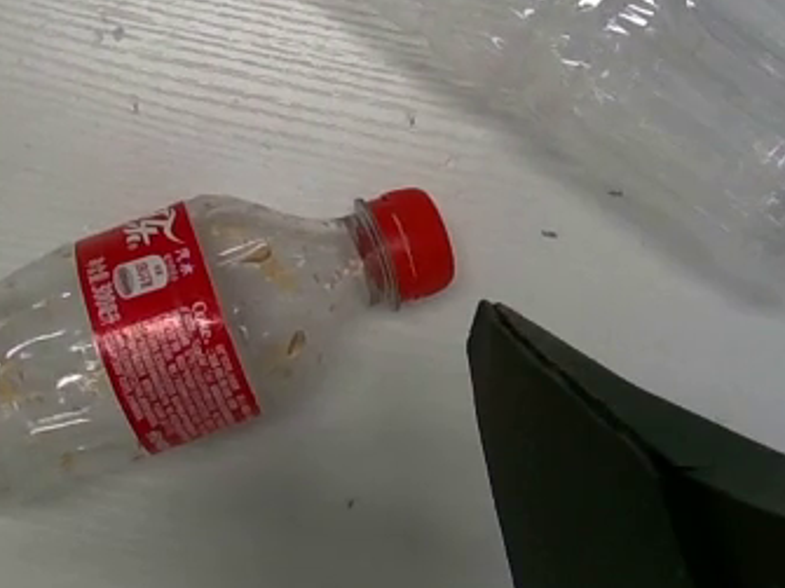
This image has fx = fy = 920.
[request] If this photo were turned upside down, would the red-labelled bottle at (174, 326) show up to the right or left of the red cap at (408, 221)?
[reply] Right.
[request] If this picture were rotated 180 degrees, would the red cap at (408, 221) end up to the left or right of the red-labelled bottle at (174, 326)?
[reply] Left.
